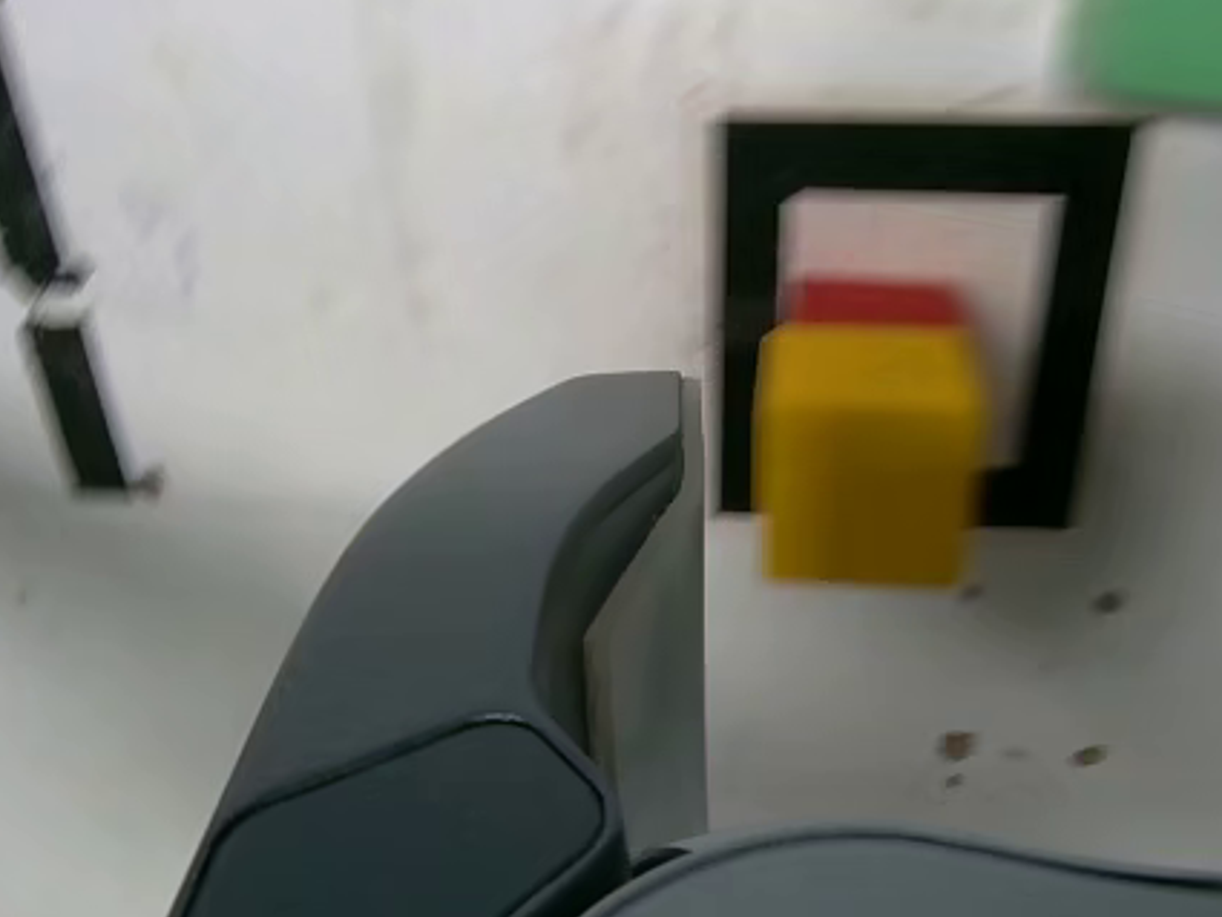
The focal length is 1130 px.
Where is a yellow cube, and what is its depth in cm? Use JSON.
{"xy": [872, 412], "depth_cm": 21.2}
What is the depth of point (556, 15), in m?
0.250
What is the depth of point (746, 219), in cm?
26.9
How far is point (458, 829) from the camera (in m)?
0.071
